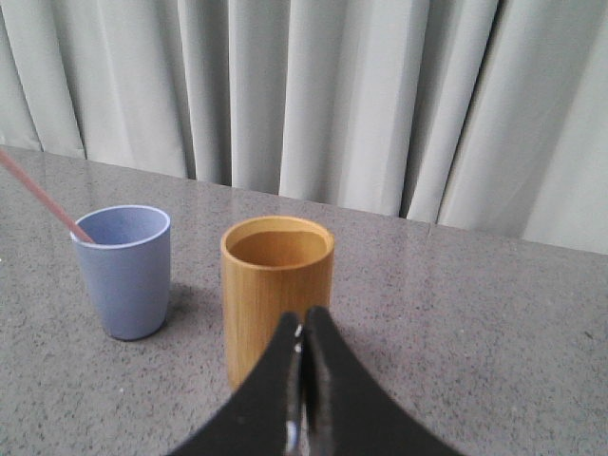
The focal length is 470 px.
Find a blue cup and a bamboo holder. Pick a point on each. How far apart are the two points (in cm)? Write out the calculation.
Blue cup: pixel (125, 268), depth ~ 37.1 cm
Bamboo holder: pixel (277, 256), depth ~ 38.0 cm
Offset in the image plane ~ 12.0 cm
Depth offset = 38.0 - 37.1 = 0.9 cm
Straight-line distance = sqrt(offset in the image plane**2 + depth offset**2) = sqrt(12.0**2 + 0.9**2) = 12.0 cm
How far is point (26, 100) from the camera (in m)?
0.809
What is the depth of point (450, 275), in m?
0.547
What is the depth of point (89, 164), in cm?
80.1
